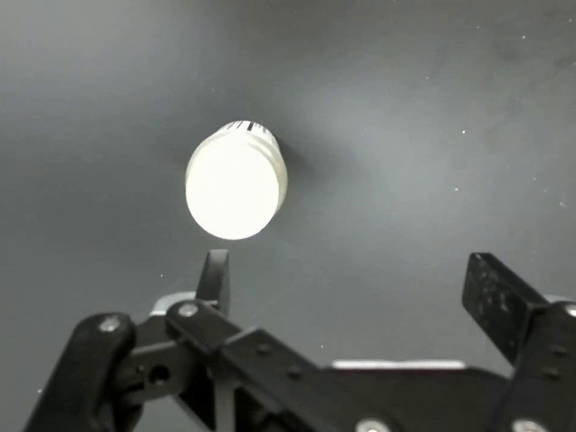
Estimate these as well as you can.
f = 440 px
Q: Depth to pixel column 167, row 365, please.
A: Depth: 11.2 cm.
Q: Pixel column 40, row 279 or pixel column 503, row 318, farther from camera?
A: The farther one is pixel column 40, row 279.
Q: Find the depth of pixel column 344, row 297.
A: Approximately 32.6 cm.
